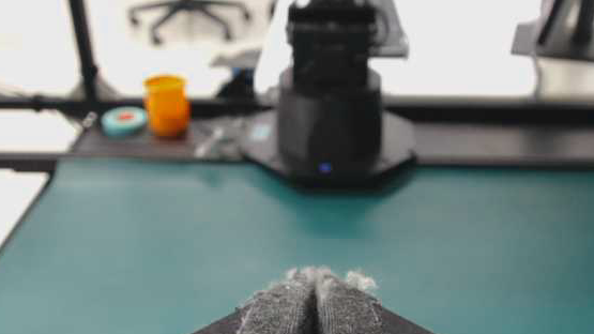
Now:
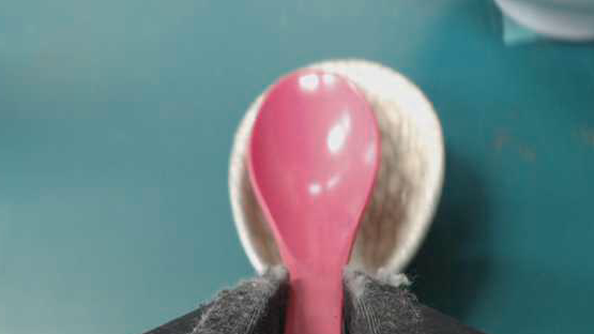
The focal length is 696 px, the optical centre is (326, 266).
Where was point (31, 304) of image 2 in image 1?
out of view
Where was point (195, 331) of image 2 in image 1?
on the gripper
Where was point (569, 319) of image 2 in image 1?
out of view
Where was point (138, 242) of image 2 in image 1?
out of view
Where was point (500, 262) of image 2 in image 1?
out of view
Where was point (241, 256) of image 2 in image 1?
out of view
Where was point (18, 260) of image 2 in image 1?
out of view
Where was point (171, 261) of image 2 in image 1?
out of view
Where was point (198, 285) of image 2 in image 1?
out of view
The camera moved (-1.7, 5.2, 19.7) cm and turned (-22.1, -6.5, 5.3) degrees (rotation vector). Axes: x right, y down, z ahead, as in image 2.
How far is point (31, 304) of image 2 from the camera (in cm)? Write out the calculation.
In image 1: out of view, so can't triangulate
Depth ≈ 22.8 cm
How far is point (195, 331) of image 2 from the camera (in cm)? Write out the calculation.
In image 1: it moves with the camera, so can't triangulate
Depth ≈ 11.1 cm
